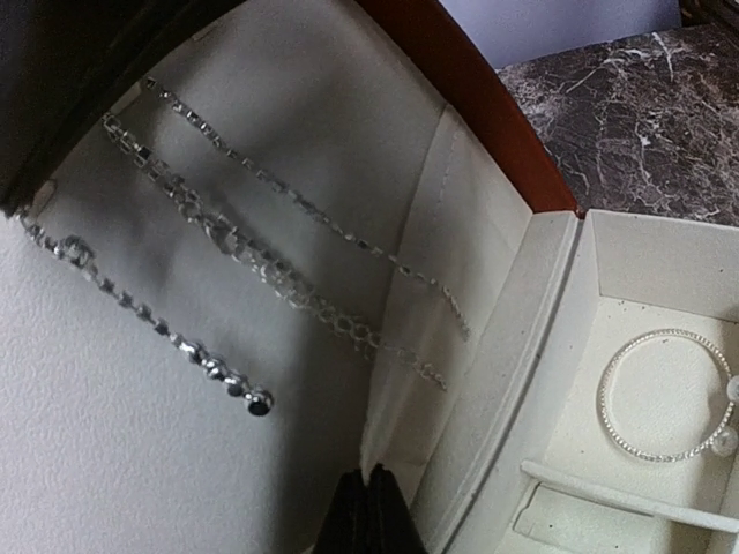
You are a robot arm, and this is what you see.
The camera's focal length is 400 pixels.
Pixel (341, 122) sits nine centimetres from the camera.
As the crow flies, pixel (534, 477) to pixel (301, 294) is eleven centimetres.
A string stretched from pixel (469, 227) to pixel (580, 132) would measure eighteen centimetres.
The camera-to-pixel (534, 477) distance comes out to twelve centimetres.
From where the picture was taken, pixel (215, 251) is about seven centimetres away.
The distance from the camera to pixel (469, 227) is twelve centimetres.
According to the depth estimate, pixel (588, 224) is thirteen centimetres from the camera.
